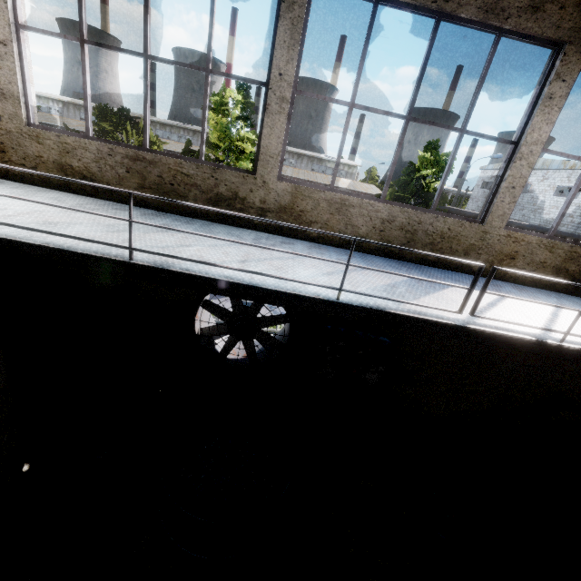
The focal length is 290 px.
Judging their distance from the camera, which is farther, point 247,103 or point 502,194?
point 247,103

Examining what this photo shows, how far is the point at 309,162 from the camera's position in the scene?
147ft

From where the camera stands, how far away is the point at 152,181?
4934 millimetres

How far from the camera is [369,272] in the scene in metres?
4.23

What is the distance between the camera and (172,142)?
93.4 ft

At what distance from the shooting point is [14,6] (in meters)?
4.13

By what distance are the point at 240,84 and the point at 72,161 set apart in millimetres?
17343

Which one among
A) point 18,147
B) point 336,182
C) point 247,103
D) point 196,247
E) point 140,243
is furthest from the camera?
point 336,182

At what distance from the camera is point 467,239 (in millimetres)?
5234

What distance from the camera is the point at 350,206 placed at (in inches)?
199

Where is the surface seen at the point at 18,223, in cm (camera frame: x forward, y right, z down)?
(321, -300, -74)

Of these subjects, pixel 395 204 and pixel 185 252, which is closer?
pixel 185 252

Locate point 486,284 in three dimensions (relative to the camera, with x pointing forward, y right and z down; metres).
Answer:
(2.94, 1.98, -0.06)

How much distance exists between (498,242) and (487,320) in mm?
2689

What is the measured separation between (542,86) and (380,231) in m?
3.09

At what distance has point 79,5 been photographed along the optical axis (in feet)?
13.5

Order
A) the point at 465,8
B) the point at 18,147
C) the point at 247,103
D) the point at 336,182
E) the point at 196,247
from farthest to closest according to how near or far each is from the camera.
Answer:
1. the point at 336,182
2. the point at 247,103
3. the point at 18,147
4. the point at 465,8
5. the point at 196,247

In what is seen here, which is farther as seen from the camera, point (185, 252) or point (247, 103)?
point (247, 103)

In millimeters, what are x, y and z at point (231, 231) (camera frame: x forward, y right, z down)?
(4812, -985, -970)

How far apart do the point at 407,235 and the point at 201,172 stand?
375cm

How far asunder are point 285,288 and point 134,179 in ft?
12.1

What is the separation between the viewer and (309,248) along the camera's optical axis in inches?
191

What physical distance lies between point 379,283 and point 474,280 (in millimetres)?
1141
